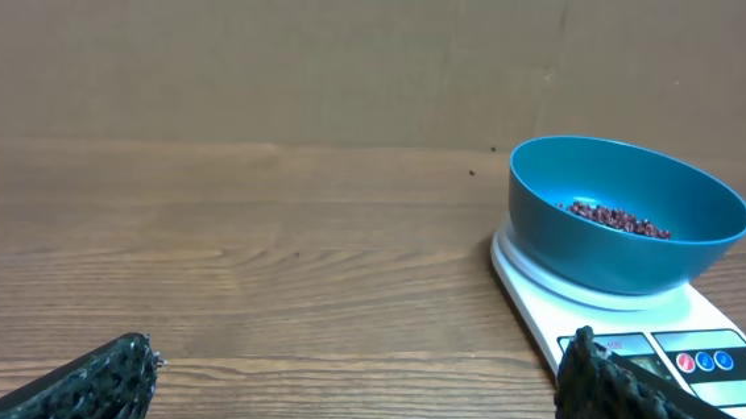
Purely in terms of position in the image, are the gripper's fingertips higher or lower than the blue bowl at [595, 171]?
The gripper's fingertips are lower in the image.
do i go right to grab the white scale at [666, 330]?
yes
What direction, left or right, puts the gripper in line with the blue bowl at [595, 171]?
Should be right.
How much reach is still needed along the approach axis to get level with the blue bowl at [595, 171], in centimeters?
30.7 cm or so.
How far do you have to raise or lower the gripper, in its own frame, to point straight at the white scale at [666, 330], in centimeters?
You'd move 14.3 cm down.
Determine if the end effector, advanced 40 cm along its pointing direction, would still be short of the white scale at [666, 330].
no
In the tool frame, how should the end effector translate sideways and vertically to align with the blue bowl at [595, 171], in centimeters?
Move the gripper 21.9 cm right and 7.6 cm down.
